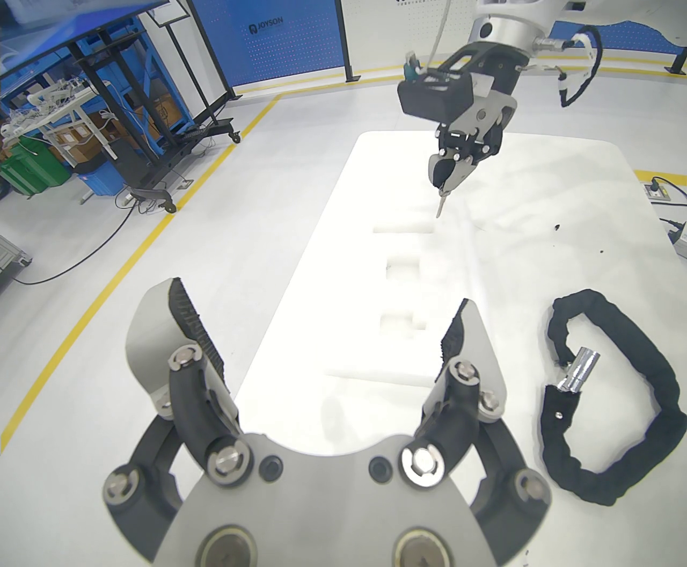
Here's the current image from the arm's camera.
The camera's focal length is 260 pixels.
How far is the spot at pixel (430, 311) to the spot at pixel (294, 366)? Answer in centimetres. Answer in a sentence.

A straight line from the spot at pixel (430, 311) to the spot at pixel (294, 366) would be 19.4 cm long.

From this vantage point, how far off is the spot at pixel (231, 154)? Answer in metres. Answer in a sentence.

The spot at pixel (231, 154) has a depth from the camera of 2.178 m.

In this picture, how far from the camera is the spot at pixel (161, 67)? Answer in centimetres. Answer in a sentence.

The distance between the lens and the spot at pixel (161, 67) is 222.2 cm.

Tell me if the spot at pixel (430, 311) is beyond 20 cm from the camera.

yes

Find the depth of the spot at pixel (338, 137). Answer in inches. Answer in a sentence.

The distance between the lens and the spot at pixel (338, 137) is 77.2 in.

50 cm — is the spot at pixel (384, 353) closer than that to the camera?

yes

